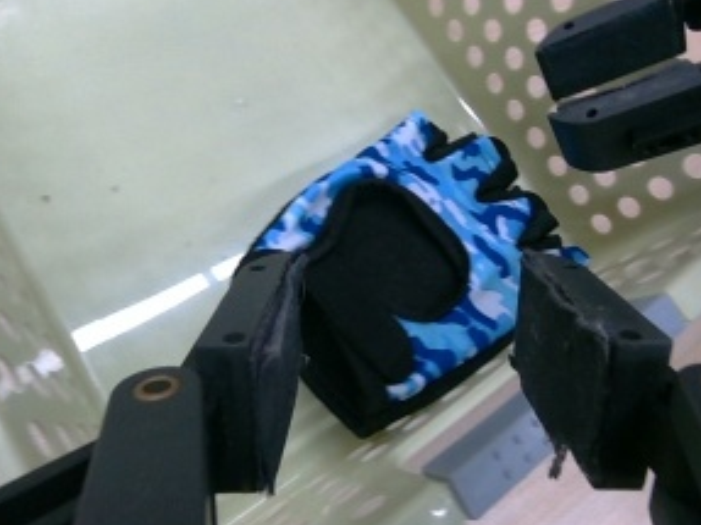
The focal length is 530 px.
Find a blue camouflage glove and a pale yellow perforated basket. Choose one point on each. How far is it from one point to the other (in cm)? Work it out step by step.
Blue camouflage glove: at (409, 225), depth ≈ 18.5 cm
Pale yellow perforated basket: at (108, 103), depth ≈ 20.2 cm
Difference across the image ≈ 12.3 cm
Depth difference = 20.2 - 18.5 = 1.7 cm
Total distance = √(difference across the image² + depth difference²) = √(12.3² + 1.7²) = 12.4 cm
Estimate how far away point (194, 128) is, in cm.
20.9
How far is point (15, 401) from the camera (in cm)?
10.4
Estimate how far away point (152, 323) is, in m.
0.180
